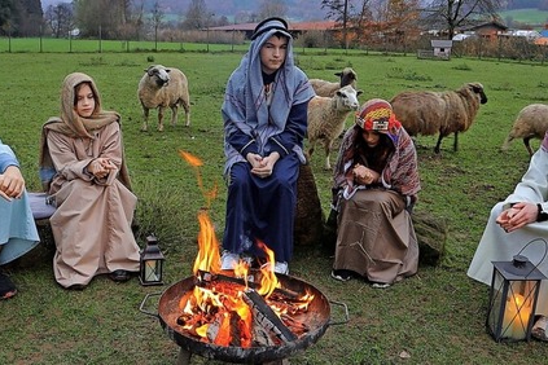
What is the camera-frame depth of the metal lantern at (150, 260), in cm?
444.9
